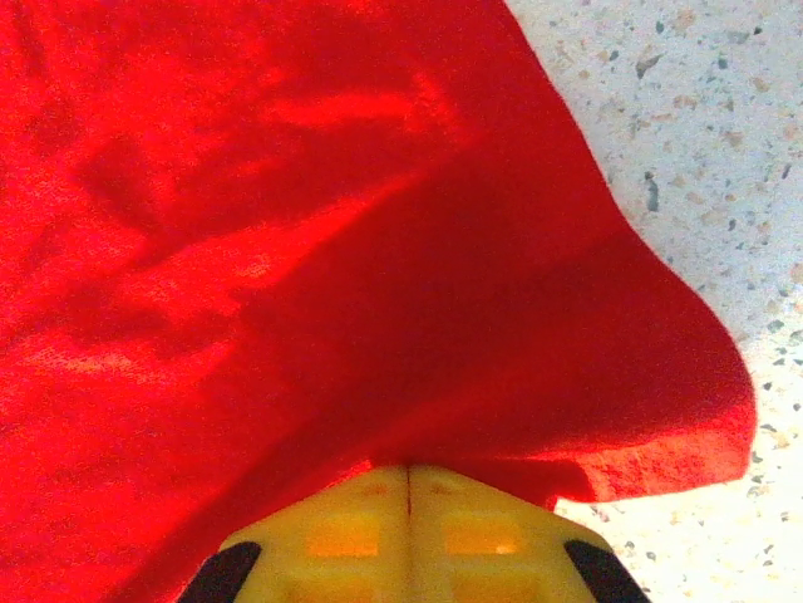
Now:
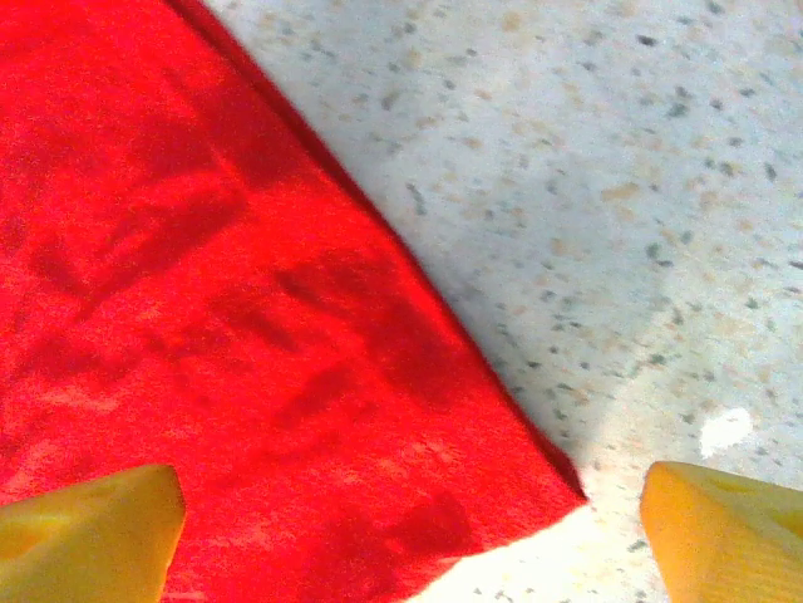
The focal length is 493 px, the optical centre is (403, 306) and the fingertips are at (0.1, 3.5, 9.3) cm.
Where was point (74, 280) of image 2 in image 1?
[145, 209]
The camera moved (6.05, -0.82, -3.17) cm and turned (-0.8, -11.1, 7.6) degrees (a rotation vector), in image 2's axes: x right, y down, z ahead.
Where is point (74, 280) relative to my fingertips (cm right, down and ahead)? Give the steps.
Same point in image 1: (145, 209)
Lens distortion: small
Without the rotation = (145, 209) rotated by (0.8, 11.1, -7.6) degrees = (246, 236)
Shift in x = 246 - 74 = 172 px
Pixels from centre = 246 - 403 = -157 px
Depth = (focal length · move right - pixels from centre · move ahead) / shift = (493 · 6.05 - (-157) · (-3.17)) / 172 = (2982.65 - 497.69) / 172 = 2484.96 / 172 = 14.4 cm
Right of the camera = (x - centre x) · depth / focal length = (74 - 403) · 14.4 / 493 = -9.6 cm
Down from the camera = (y - centre y) · depth / focal length = (280 - 306) · 14.4 / 493 = -0.8 cm
Offset = (right, down, depth) - fingertips = (-9.6, -0.8, 14.4) - (0.1, 3.5, 9.3) = (-9.7, -4.3, 5.1) cm
Between the fingers? no
